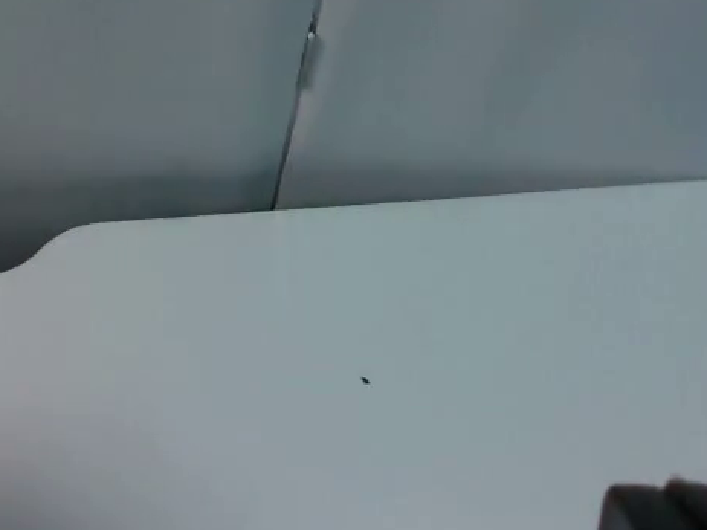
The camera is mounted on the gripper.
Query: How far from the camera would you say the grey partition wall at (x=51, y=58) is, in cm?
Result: The camera is 45.5 cm from the grey partition wall at (x=51, y=58).
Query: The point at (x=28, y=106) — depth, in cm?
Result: 48.4 cm, roughly.
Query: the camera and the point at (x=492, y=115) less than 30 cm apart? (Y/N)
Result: N
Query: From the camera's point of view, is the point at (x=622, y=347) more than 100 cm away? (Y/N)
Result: N
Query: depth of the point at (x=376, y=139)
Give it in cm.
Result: The depth is 56.1 cm.
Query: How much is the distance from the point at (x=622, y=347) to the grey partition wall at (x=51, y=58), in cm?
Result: ~36.9 cm
